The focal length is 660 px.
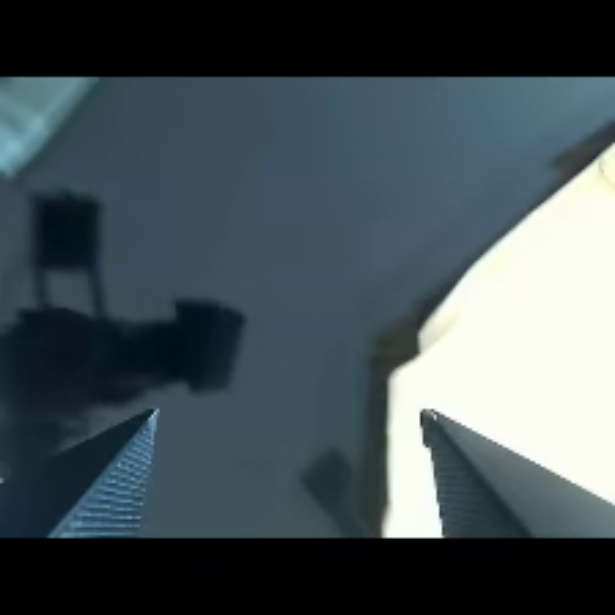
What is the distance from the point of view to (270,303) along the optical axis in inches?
9.87

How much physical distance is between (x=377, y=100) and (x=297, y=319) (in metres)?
0.091

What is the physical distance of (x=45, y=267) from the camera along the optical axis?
0.227 metres

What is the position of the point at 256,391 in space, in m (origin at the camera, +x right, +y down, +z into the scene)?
(-0.011, 0.028, 0.253)

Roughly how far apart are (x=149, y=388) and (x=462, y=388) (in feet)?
0.413

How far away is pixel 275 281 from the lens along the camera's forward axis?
0.250m

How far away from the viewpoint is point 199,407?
24.8 cm

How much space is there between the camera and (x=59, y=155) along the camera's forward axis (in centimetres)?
22.5

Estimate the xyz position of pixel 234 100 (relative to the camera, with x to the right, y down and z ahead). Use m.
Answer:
(-0.019, -0.080, 0.240)

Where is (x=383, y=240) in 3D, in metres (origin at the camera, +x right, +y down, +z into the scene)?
(0.038, -0.031, 0.260)

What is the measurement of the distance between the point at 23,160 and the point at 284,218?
9.3cm

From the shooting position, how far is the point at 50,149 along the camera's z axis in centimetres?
22.4

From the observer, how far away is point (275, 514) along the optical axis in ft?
0.851

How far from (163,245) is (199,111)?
5.0 centimetres

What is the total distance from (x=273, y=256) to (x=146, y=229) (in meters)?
0.047

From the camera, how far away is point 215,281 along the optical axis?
0.801ft

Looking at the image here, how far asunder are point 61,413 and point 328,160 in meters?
0.135

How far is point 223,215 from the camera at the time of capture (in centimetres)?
24.2
